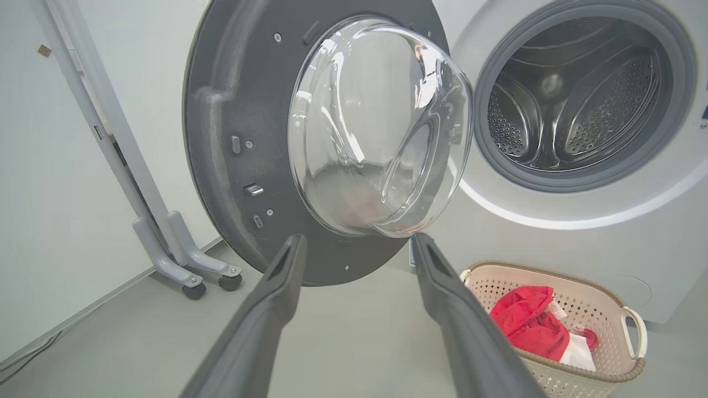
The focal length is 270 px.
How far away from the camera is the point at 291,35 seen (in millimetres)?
249

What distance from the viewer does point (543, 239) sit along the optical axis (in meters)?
0.549

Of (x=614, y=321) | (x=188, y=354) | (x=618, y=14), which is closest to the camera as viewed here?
(x=618, y=14)

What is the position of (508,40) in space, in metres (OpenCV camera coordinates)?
(0.269, -0.267, 0.447)

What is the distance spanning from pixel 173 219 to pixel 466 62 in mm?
871

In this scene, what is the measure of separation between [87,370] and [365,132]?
816 mm

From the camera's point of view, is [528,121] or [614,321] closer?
[614,321]

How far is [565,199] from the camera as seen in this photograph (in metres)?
0.515

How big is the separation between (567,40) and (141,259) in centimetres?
125.8

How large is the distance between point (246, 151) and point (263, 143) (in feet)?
0.058

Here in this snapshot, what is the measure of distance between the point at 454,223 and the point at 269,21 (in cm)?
55.3

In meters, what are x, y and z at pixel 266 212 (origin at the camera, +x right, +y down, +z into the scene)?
(-0.087, 0.017, 0.281)

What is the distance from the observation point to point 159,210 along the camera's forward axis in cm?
77.6

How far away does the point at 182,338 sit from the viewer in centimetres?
62.9

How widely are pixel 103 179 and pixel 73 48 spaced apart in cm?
30.2

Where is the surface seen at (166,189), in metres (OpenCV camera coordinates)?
(-0.537, -0.019, 0.780)

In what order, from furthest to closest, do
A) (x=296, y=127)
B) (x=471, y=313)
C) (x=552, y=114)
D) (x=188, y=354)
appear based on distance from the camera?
1. (x=552, y=114)
2. (x=188, y=354)
3. (x=296, y=127)
4. (x=471, y=313)

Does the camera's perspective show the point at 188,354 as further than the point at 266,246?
Yes

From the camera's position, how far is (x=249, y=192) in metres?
0.265

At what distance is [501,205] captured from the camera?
577mm

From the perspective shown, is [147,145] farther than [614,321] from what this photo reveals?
Yes

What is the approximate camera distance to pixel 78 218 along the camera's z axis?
60.7 cm

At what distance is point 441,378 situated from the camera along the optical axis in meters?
0.506
